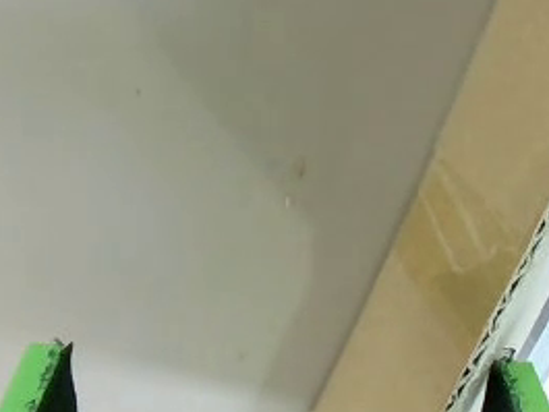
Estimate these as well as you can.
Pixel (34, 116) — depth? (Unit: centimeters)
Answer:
27.5
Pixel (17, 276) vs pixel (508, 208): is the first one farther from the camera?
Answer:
yep
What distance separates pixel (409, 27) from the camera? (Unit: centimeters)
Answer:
29.3
